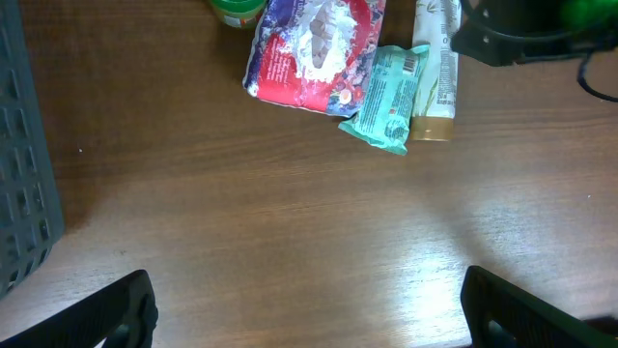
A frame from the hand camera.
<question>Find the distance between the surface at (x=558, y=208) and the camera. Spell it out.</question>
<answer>eighteen inches</answer>
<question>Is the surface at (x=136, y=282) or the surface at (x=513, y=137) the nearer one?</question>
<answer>the surface at (x=136, y=282)</answer>
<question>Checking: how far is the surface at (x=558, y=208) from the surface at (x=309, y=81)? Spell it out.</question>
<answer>sixteen inches</answer>
